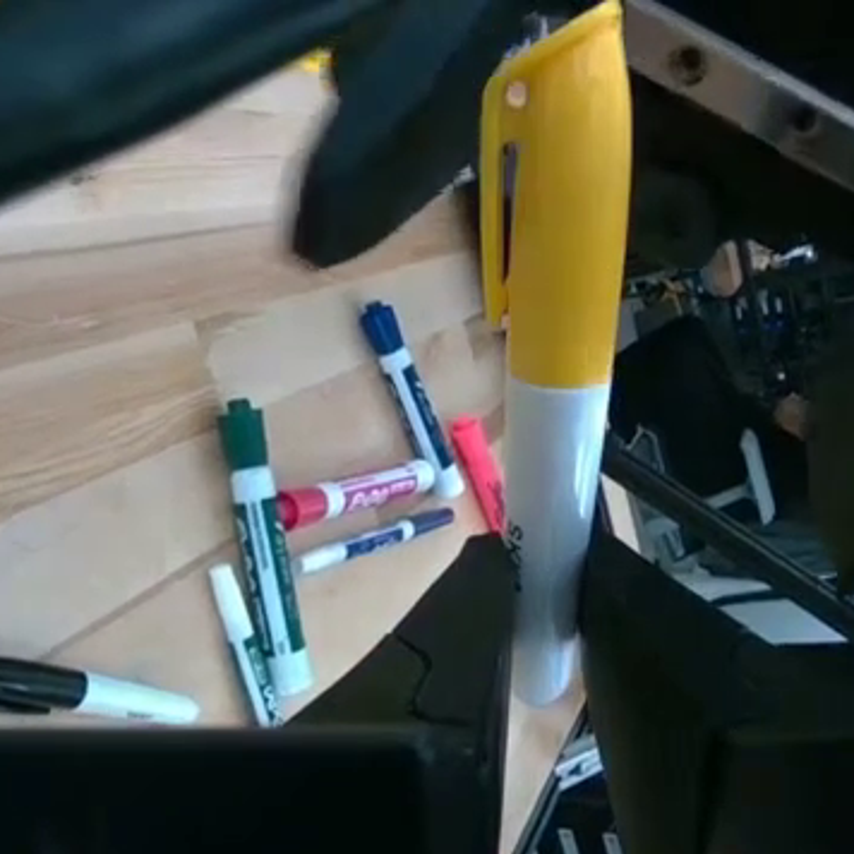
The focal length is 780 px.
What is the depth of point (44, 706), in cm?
23.5
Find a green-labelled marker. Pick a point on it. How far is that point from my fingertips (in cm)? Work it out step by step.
Where the fingertips would meet: at (549, 576), depth ~ 11.0 cm
Green-labelled marker: at (241, 423), depth ~ 31.7 cm
Forward = object depth - fingertip depth = 31.7 - 11.0 = 20.7 cm
Right of the fingertips ~ -10.6 cm
Down from the fingertips ~ -2.6 cm
Straight-line distance = sqrt(forward**2 + right**2 + down**2) = sqrt(20.7**2 + (-10.6)**2 + (-2.6)**2) = 23.4 cm
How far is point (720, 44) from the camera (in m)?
0.126
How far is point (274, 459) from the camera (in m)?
0.349
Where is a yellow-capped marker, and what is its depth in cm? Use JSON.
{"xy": [555, 94], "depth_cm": 7.7}
